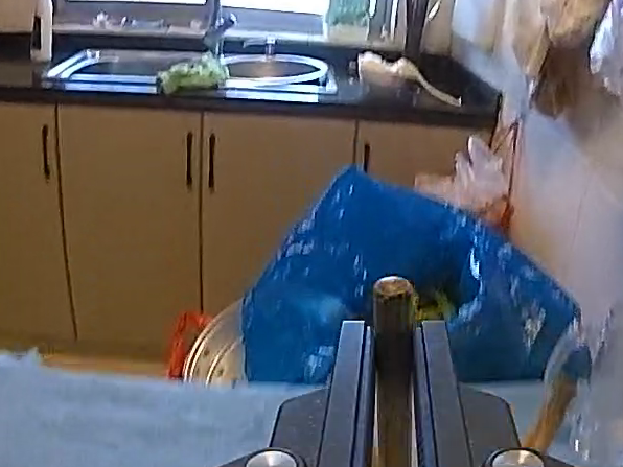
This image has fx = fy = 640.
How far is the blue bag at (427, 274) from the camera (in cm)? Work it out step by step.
Physical size: about 39.9 cm
Opposite edges: (259, 277), (544, 272)
Apparent size = sqrt((544 - 259)^2 + (277 - 272)^2) = 285 px
Depth = focal length * physical size / apparent size = 640 * 39.9 / 285 = 89.6 cm
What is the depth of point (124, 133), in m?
1.422
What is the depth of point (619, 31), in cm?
72.2
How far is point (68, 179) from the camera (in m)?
1.435
